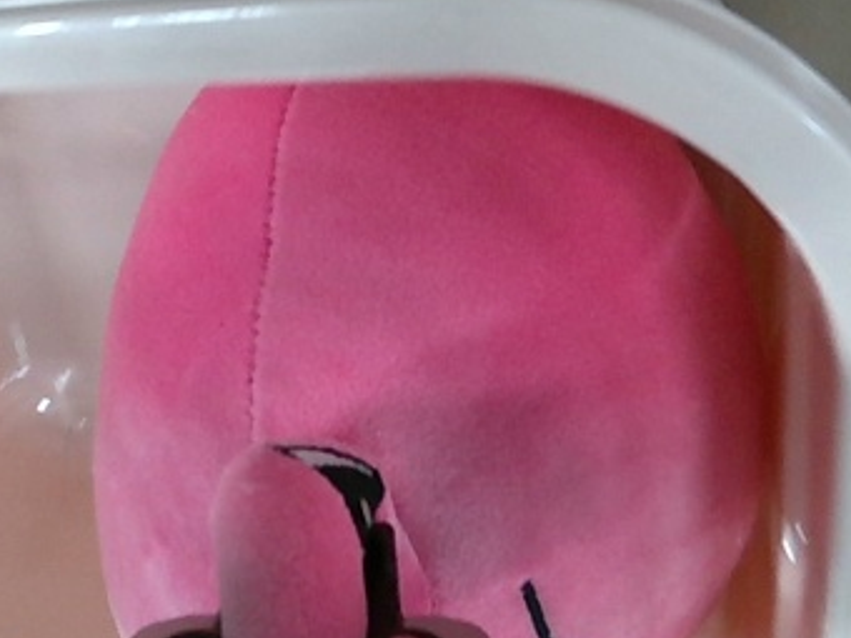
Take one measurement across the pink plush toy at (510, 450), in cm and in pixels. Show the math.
Real size ≈ 12.8 cm
Edge pixels: (98, 450), (759, 450)
Size in the image = 759 − 98 = 661 px
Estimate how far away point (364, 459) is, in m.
0.155
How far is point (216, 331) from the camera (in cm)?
16.8
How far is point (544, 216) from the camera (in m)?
0.176
